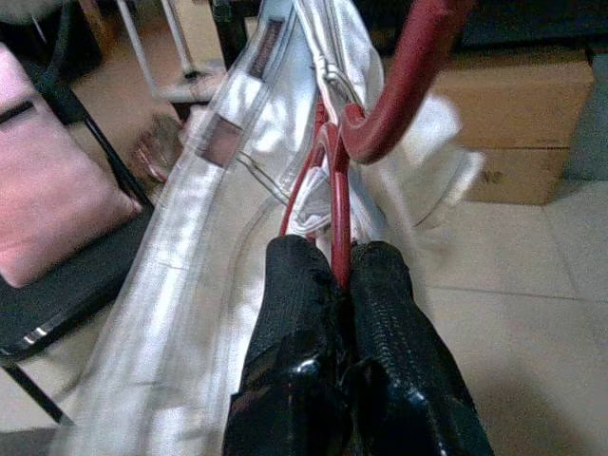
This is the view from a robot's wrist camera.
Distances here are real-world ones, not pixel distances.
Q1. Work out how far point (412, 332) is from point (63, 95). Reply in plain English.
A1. The real-world distance between point (412, 332) and point (63, 95) is approximately 41.7 in.

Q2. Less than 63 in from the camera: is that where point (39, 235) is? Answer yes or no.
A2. Yes

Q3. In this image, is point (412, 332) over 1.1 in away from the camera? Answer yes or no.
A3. Yes

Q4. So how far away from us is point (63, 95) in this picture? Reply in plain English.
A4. The depth of point (63, 95) is 34.9 in.

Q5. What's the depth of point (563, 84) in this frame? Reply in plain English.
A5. Relative to the camera, point (563, 84) sits at a depth of 36.3 in.

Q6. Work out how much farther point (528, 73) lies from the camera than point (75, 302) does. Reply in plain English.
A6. With point (75, 302) set to zero depth, point (528, 73) sits at 7.1 in.

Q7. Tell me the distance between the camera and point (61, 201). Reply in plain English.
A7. From the viewpoint of this photo, point (61, 201) is 34.1 in away.

